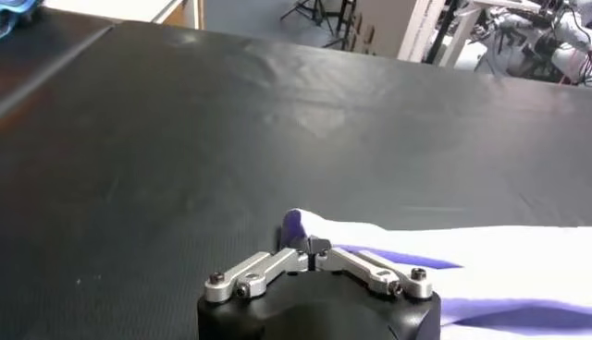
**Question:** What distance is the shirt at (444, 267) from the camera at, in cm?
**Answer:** From the look of it, the shirt at (444, 267) is 23.1 centimeters from the camera.

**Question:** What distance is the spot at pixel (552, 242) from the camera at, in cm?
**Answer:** From the look of it, the spot at pixel (552, 242) is 27.0 centimeters from the camera.

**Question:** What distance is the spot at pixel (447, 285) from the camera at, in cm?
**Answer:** From the look of it, the spot at pixel (447, 285) is 22.4 centimeters from the camera.

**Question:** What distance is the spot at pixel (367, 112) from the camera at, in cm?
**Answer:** From the look of it, the spot at pixel (367, 112) is 40.8 centimeters from the camera.

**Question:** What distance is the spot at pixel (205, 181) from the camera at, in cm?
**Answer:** From the look of it, the spot at pixel (205, 181) is 27.6 centimeters from the camera.

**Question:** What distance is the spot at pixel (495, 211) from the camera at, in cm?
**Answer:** From the look of it, the spot at pixel (495, 211) is 30.7 centimeters from the camera.

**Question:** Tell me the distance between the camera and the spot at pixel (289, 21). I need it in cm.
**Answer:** The spot at pixel (289, 21) appears at a camera distance of 316.5 centimeters.

